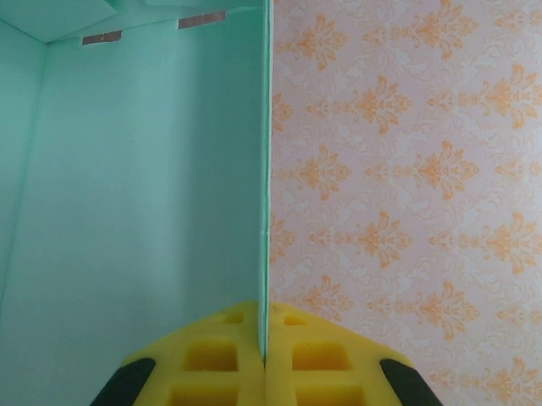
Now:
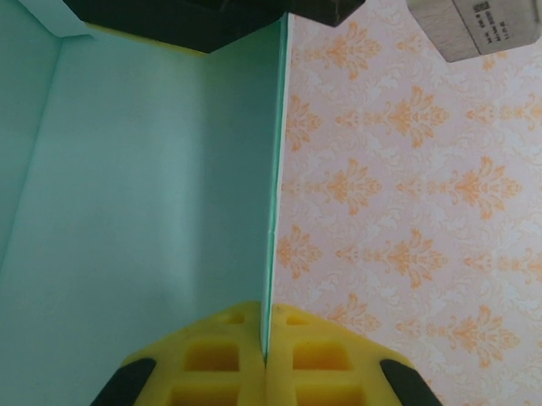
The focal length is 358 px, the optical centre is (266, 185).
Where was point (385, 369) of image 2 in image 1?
on the gripper
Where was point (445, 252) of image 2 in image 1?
[411, 232]
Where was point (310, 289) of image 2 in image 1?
[285, 273]
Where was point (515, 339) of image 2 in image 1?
[475, 312]
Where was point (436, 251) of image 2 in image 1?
[403, 231]
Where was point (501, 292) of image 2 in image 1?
[462, 268]
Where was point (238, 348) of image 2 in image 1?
on the gripper
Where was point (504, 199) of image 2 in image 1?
[463, 180]
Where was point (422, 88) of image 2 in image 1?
[387, 77]
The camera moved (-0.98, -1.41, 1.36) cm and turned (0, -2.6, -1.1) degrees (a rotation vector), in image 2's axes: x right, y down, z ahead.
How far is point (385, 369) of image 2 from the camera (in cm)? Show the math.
Same point in image 1: it moves with the camera, so can't triangulate
Depth by eye ≈ 6.1 cm
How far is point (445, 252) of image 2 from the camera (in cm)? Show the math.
Same point in image 1: (411, 232)
Lens distortion: small
Corrected for the turn = (411, 232) rotated by (0, 2.6, 1.1) degrees = (429, 236)
Shift in x = 429 - 445 = -16 px
Pixels from centre = 429 - 266 = 163 px
Depth = (focal length · move right - pixels from centre · move ahead) / shift = (358 · (-0.98) - 163 · 1.36) / (-16) = (-350.84 - 221.68) / (-16) = -572.52 / (-16) = 35.8 cm
